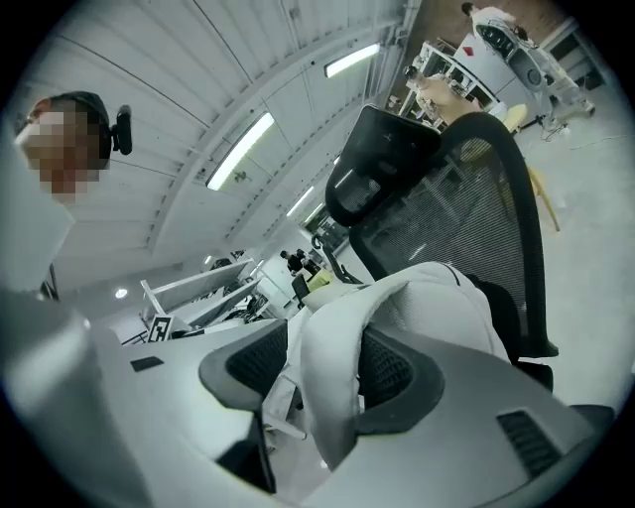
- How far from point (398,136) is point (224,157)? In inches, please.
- Around 78.4 inches, point to point.
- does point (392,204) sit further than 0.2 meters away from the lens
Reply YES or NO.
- YES
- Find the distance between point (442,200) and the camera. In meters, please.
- Looks like 0.259 meters.
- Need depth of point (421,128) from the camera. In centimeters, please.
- Around 17.7 centimeters.
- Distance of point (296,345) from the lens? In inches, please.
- Point (296,345) sits about 28.7 inches away.
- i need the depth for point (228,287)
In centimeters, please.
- Estimated at 211.3 centimeters.
